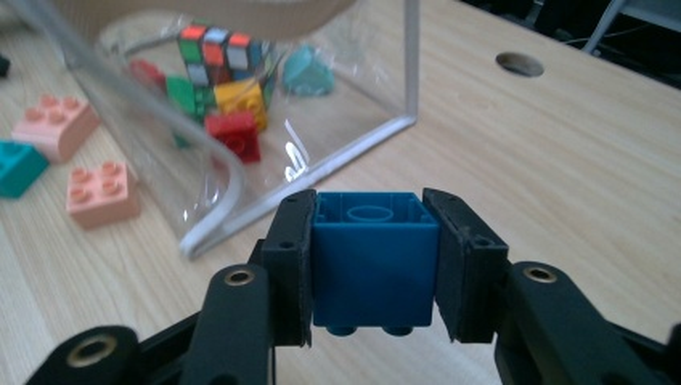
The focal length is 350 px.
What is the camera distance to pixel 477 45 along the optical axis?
384 mm

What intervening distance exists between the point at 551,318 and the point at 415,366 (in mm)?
130

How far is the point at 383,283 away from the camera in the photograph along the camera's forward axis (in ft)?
0.282

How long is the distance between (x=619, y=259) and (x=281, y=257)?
23.8 centimetres

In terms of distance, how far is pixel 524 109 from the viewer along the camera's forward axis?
0.313m

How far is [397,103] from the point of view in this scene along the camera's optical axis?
1.002 ft

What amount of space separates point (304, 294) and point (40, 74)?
36.4 cm

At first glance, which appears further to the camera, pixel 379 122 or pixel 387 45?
pixel 387 45

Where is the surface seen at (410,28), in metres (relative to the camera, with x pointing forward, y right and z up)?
(0.233, 0.047, 0.110)

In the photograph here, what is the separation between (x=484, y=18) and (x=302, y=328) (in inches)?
18.57

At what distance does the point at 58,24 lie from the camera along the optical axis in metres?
0.092

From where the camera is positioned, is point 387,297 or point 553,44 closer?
point 387,297

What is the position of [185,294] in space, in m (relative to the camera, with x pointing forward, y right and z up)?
(0.185, -0.082, -0.054)

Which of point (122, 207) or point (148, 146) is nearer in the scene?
point (122, 207)

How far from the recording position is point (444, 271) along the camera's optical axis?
8.2cm

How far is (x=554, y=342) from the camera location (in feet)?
0.167

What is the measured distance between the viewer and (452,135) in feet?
0.926

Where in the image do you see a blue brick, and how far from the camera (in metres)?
(375, 259), 0.085 metres
